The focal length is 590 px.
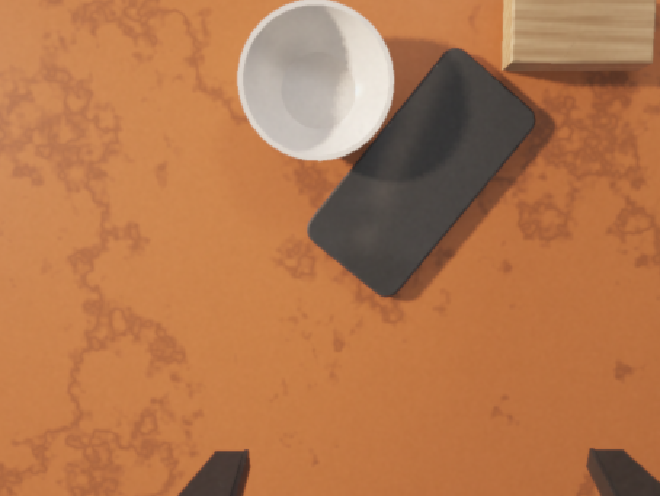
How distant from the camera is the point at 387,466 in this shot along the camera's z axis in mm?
401

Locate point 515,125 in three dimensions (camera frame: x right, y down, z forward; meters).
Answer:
(0.120, -0.078, 0.377)

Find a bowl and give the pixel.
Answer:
[316,79]

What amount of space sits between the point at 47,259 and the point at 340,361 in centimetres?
20.7

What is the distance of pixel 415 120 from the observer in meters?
0.38

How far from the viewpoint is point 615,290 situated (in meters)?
0.39

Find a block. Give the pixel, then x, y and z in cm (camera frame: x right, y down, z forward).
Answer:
(577, 28), at (15.2, -13.3, 35.8)

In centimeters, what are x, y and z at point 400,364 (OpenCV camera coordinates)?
(4.9, 8.0, 39.7)

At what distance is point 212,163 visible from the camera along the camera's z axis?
395 millimetres

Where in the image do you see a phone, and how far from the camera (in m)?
[420, 173], 0.381 m

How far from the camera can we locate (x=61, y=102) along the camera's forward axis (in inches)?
15.60

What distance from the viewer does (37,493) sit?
0.41 metres

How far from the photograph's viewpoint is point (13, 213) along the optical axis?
0.40 m

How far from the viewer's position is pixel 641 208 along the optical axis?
385 mm
